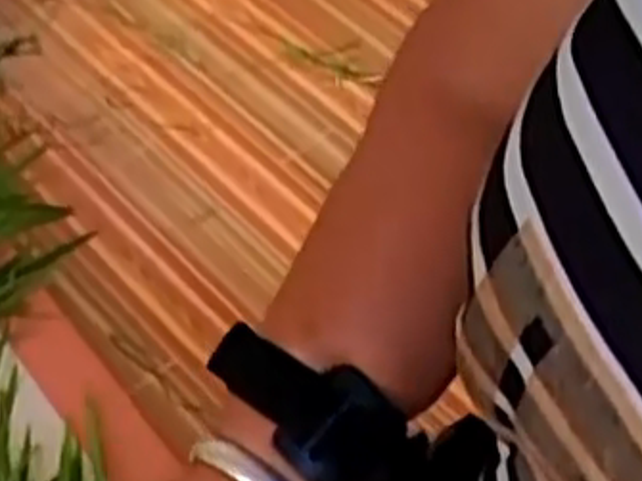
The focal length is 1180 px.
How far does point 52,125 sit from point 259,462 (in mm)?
1406

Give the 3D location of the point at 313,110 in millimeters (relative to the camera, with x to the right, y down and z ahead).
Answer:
(-13, -191, 1737)

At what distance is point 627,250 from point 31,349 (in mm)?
461

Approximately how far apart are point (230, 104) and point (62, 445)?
114.9 centimetres

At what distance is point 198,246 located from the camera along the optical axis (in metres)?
1.587

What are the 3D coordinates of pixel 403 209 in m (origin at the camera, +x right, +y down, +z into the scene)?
(0.027, -0.010, 0.396)

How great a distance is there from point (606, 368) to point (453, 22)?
17.4cm

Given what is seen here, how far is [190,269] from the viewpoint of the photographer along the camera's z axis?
1.582 metres

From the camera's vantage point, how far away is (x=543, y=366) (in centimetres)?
25.2

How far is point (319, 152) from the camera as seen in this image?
1.718 metres

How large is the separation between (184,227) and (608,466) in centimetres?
137.2

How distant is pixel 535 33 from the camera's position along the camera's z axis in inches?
14.32

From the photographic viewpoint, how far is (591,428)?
24.4 centimetres

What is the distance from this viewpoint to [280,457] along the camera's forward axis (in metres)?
0.376

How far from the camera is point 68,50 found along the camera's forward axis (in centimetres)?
177.9

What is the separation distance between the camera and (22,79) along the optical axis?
1750 millimetres

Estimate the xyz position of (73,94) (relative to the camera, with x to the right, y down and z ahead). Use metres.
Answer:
(-0.369, -0.218, 1.734)

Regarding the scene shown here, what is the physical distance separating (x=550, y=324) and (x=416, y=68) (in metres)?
0.159
